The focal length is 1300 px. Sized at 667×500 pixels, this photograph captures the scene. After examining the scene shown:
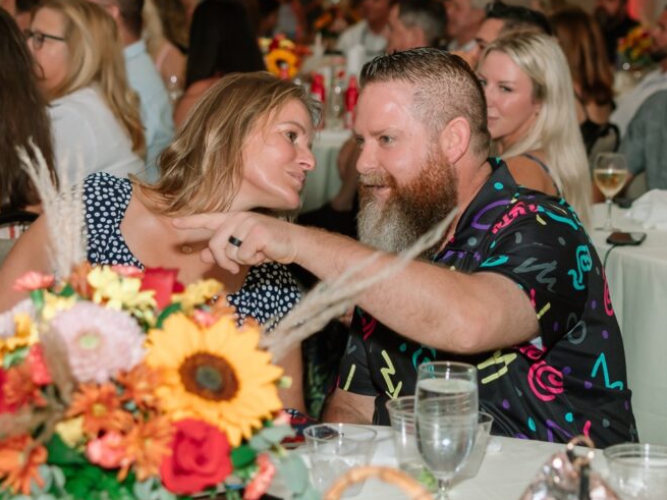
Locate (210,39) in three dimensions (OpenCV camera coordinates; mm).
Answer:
(-539, -923, 5697)

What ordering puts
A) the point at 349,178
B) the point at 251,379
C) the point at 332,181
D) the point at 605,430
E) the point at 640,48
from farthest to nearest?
the point at 640,48
the point at 332,181
the point at 349,178
the point at 605,430
the point at 251,379

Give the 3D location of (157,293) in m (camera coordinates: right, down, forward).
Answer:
(-0.19, 0.05, 1.39)

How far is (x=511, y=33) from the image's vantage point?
13.5 feet

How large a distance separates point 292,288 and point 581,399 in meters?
0.80

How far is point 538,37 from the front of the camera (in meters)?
4.05

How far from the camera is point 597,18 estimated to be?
10597 millimetres

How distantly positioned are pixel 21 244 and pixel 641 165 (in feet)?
12.0

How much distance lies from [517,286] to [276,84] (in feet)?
2.52

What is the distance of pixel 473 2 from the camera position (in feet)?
28.8

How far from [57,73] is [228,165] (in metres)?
1.95

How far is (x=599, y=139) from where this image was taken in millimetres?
5869

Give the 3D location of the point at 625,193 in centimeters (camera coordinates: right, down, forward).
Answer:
(140, -27, 622)

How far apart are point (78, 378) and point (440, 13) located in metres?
6.27

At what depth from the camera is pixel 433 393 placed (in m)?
1.58

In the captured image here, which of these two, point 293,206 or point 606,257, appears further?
point 606,257

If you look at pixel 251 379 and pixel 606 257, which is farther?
pixel 606 257

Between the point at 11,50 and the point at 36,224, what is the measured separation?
1059mm

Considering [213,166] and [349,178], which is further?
[349,178]

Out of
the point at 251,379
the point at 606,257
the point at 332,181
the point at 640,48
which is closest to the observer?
the point at 251,379

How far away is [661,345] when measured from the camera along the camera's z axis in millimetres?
3599

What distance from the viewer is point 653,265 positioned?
139 inches

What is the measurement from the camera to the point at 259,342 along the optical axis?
135 centimetres
